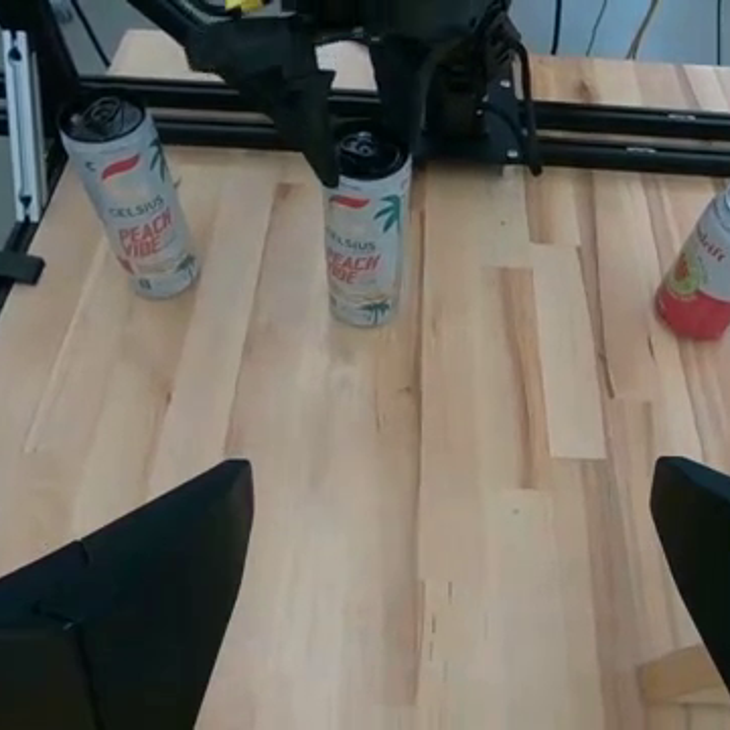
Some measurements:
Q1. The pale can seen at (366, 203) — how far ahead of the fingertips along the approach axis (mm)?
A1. 329 millimetres

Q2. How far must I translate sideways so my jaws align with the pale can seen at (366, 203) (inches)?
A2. left by 1.2 inches

